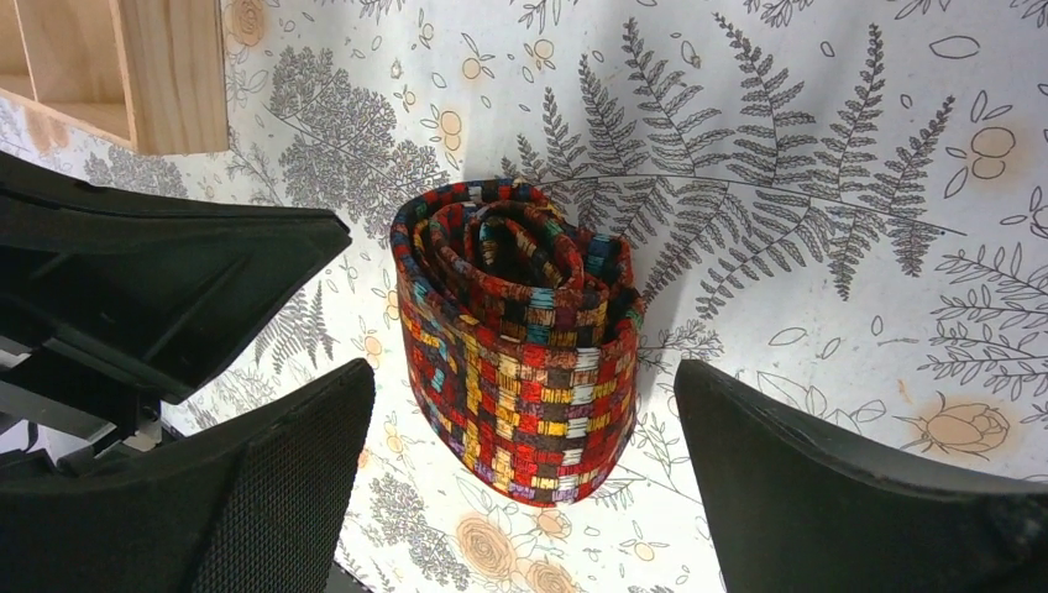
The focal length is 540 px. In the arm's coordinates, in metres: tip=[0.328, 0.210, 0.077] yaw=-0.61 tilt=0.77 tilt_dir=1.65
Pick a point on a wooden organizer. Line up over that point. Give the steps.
Wooden organizer: at (93, 64)
Going straight down, the gripper lands at: (526, 368)
Gap right in the image ≈ -0.352 m
Gap up in the image ≈ 0.108 m
Image right, in the arm's axes = (cos(yaw), sin(yaw)) = (cos(-0.61), sin(-0.61)) = (0.820, -0.573)
Image up, in the arm's axes = (-sin(yaw), cos(yaw)) = (0.573, 0.820)
Move = gap right × image right + gap up × image up = -0.352 × (0.820, -0.573) + 0.108 × (0.573, 0.820) = (-0.227, 0.290) m
New position = tip + move = (0.328, 0.210) + (-0.227, 0.290) = (0.101, 0.500) m
Distance to move = √((-0.227)² + 0.290²) = 0.368 m
Lined up before moving (within 0.02 m)? 0.368 ≥ 0.02, so no
